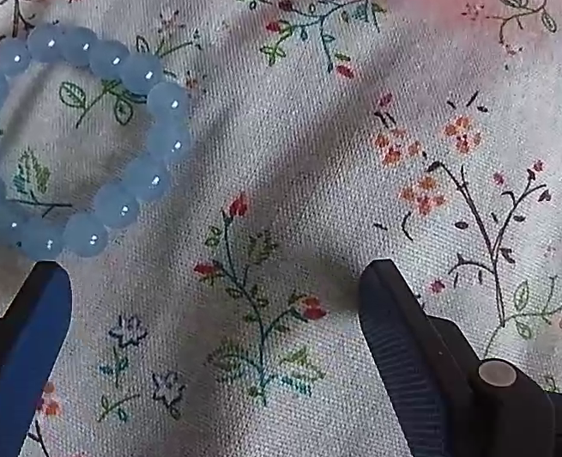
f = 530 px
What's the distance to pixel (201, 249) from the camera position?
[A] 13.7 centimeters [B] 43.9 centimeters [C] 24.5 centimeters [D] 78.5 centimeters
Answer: [A] 13.7 centimeters
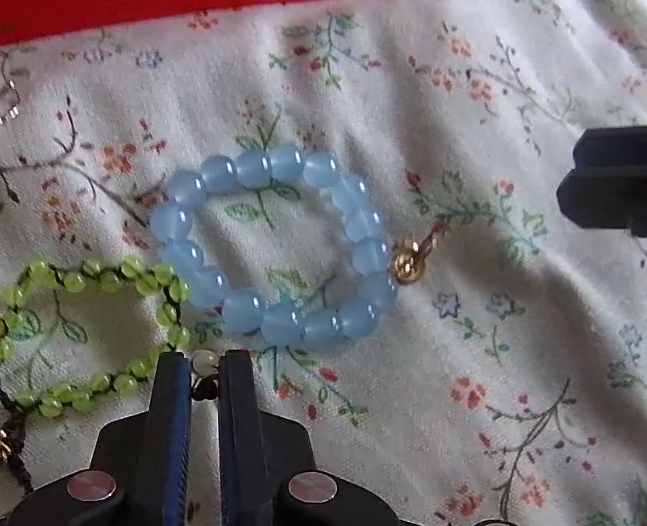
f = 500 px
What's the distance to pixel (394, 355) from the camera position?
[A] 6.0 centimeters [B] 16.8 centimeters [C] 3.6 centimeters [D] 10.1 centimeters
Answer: [B] 16.8 centimeters
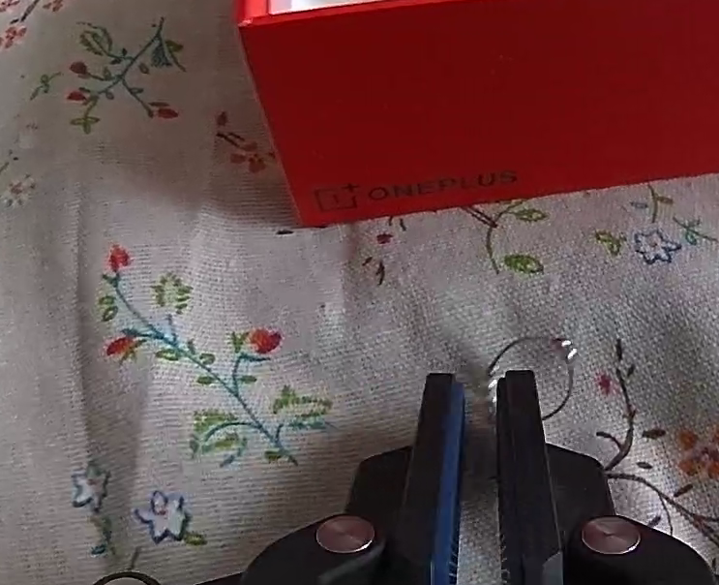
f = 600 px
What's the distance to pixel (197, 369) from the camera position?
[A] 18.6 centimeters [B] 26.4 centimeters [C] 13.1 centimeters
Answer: [C] 13.1 centimeters
